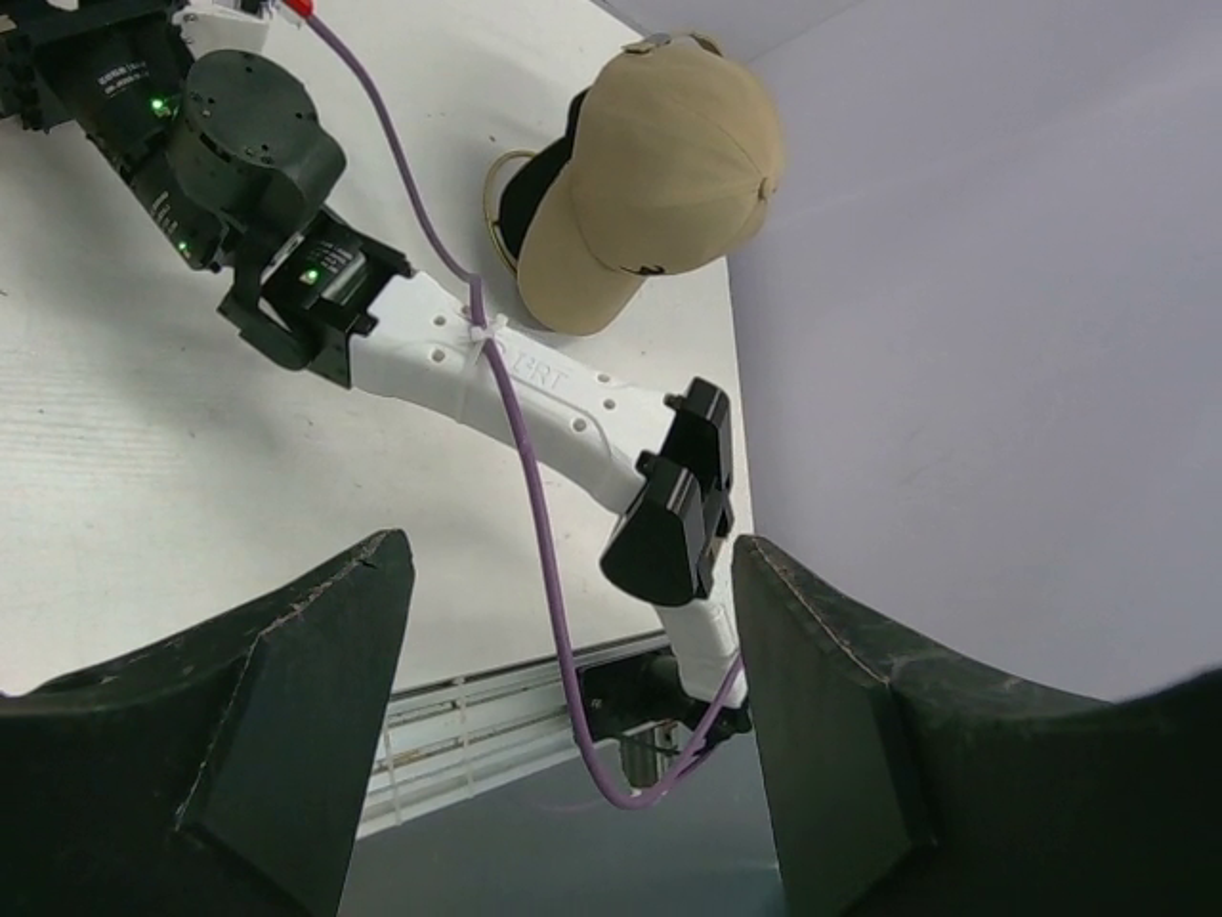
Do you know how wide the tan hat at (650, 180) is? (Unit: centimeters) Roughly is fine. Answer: Probably around 15 centimeters.
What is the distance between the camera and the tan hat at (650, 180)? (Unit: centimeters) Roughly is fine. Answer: Maybe 55 centimeters.
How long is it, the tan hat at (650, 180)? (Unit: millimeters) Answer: Estimated 267 millimeters.
